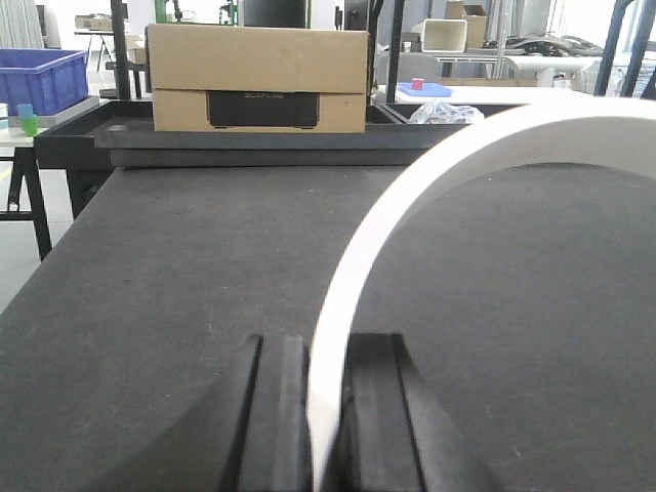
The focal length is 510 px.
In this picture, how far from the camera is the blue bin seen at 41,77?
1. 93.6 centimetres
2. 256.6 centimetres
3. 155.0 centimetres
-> 3
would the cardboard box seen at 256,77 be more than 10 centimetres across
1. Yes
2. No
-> 1
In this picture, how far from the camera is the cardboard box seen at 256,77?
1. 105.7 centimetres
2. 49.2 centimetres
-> 1
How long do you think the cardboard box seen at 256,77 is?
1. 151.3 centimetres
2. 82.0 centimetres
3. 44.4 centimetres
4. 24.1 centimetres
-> 3
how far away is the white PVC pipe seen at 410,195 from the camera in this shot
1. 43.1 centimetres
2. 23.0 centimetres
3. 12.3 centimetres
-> 3
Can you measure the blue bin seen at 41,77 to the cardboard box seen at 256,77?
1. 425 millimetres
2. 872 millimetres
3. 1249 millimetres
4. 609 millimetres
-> 2
